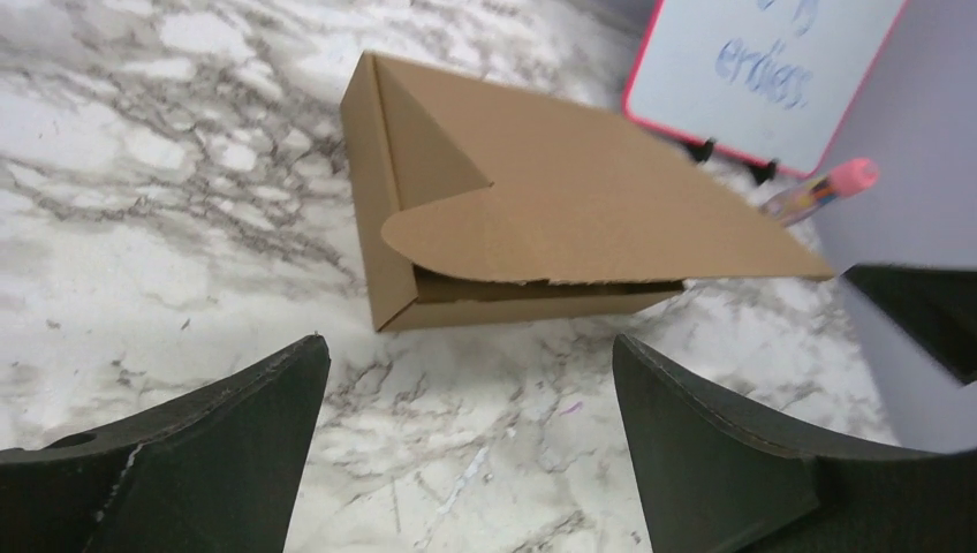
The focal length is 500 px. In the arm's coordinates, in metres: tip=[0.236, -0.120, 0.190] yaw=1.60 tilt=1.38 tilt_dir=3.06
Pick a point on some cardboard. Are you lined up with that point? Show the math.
Cardboard: pixel (540, 216)
Going straight down, the gripper lands at: (318, 439)
Gap right in the picture ≈ 0.049 m
Gap up in the picture ≈ 0.080 m
Picture right, in the arm's axes = (cos(yaw), sin(yaw)) = (cos(1.60), sin(1.60)) = (-0.029, 1.000)
Picture up, in the arm's axes = (-sin(yaw), cos(yaw)) = (-1.000, -0.029)
Move = gap right × picture right + gap up × picture up = 0.049 × (-0.029, 1.000) + 0.080 × (-1.000, -0.029) = (-0.081, 0.047) m
New position = tip + move = (0.236, -0.120) + (-0.081, 0.047) = (0.155, -0.073) m
Distance to move = √((-0.081)² + 0.047²) = 0.094 m
Lined up (within 0.02 m)? 0.094 ≥ 0.02, so no
